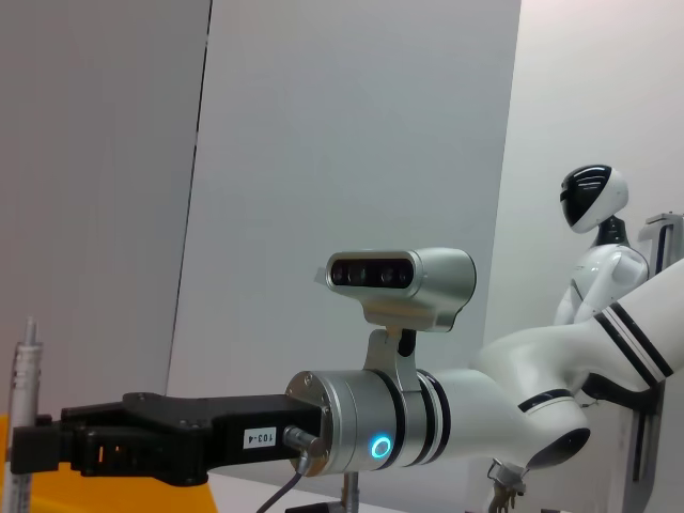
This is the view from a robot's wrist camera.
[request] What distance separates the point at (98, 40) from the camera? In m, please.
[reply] about 0.64 m
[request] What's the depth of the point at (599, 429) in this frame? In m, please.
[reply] about 2.51 m
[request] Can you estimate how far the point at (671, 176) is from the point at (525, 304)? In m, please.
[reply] about 0.78 m
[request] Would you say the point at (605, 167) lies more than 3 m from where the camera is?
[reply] no
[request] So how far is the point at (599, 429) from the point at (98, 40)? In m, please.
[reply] about 2.40 m
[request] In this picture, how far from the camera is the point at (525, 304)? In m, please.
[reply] about 2.72 m
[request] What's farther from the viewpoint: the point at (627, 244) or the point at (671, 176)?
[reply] the point at (671, 176)
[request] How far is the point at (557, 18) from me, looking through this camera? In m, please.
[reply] about 2.80 m
